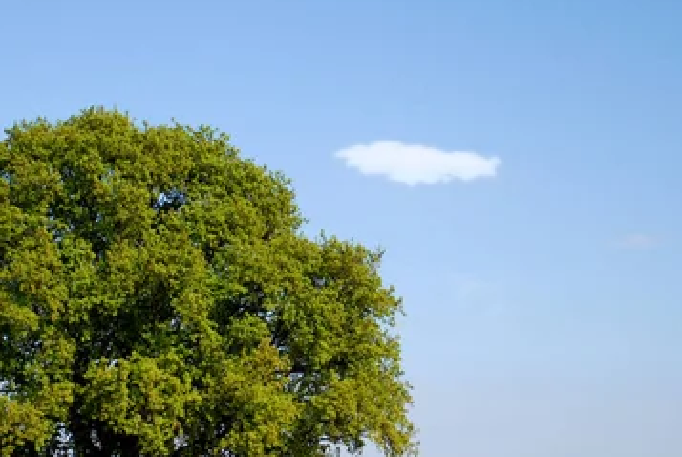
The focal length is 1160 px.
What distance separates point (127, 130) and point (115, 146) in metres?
1.60

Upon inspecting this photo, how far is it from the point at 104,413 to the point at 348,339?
924 cm

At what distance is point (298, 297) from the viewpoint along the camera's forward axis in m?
40.4

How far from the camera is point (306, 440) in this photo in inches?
1623

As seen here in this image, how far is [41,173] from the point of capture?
41031 mm

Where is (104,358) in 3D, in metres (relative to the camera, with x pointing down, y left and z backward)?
(4.46, 8.14, -39.52)

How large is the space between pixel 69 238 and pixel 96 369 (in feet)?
17.5

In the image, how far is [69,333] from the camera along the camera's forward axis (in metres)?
39.5

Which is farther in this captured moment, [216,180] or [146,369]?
[216,180]

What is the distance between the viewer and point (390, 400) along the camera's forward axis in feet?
137

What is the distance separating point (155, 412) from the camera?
3774cm

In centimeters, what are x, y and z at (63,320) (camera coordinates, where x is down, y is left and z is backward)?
(310, 940, -3904)

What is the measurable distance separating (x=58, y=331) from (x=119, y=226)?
434 cm

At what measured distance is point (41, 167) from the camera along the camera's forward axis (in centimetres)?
4132

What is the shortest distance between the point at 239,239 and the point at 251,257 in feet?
5.40

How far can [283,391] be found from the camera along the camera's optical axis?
41.2 metres

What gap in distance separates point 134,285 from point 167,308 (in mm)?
1633

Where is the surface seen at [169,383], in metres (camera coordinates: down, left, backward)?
(5.02, 5.58, -37.37)

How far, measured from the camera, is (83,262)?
130 ft
